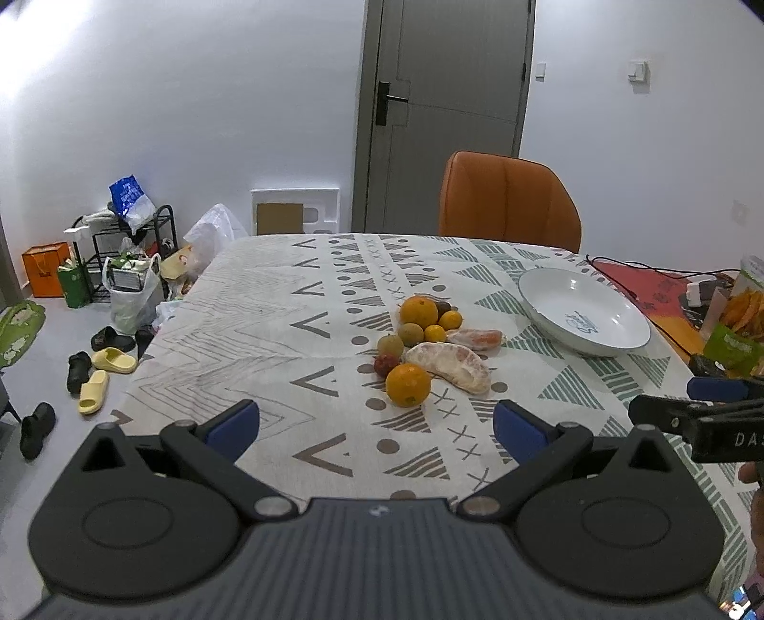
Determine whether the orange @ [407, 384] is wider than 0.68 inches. Yep
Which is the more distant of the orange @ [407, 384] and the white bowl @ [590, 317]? The white bowl
